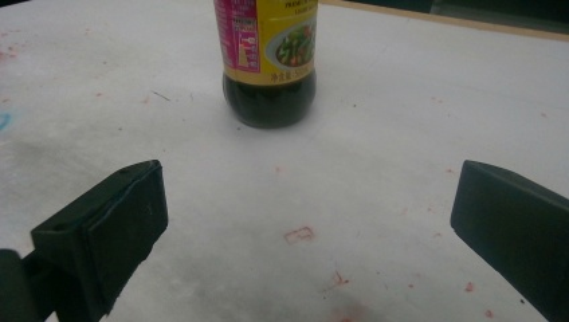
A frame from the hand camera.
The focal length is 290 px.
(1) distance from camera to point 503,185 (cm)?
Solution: 7.2 centimetres
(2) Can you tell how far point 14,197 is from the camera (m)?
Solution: 0.159 metres
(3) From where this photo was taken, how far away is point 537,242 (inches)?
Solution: 2.6 inches
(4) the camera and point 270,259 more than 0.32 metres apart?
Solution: no
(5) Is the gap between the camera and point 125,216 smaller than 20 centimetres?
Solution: yes
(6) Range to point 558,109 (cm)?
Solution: 21.8 centimetres
